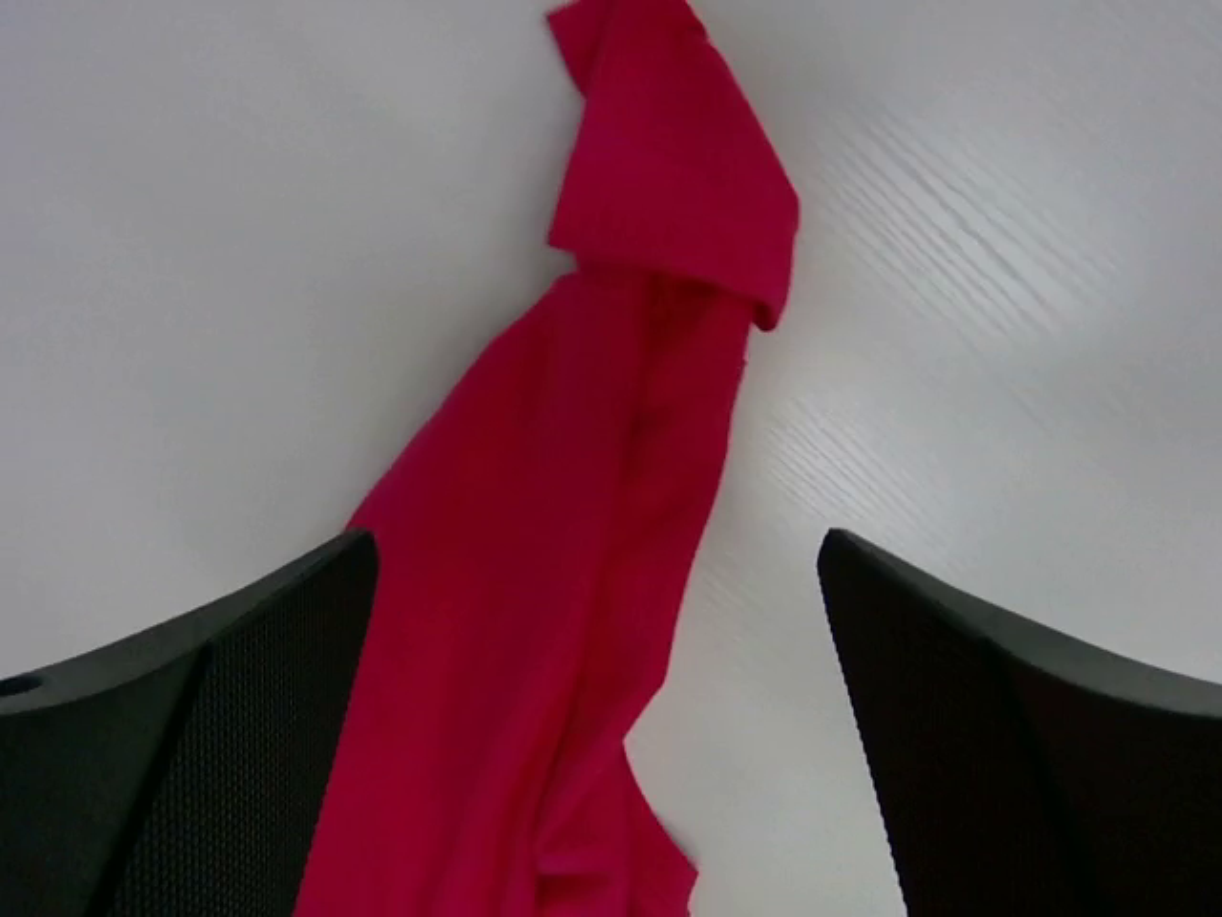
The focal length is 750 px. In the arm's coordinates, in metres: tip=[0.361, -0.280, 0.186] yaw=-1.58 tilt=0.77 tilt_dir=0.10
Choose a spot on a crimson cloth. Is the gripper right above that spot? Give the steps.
Crimson cloth: pixel (537, 520)
Going straight down, the gripper lands at: (636, 473)
Offset right in the picture ≈ -0.038 m
Offset up in the picture ≈ -0.019 m
Picture right, in the arm's axes = (cos(yaw), sin(yaw)) = (cos(-1.58), sin(-1.58)) = (-0.009, -1.000)
Picture up, in the arm's axes = (-sin(yaw), cos(yaw)) = (1.000, -0.009)
Move = offset right * picture right + offset up * picture up = -0.038 * (-0.009, -1.000) + (-0.019) * (1.000, -0.009) = (-0.019, 0.038) m
Goal = tip + move = (0.361, -0.280) + (-0.019, 0.038) = (0.342, -0.242) m
Length of the move = sqrt((-0.019)^2 + 0.038^2) = 0.042 m
Lined up (within 0.02 m)? 0.042 >= 0.02, so no
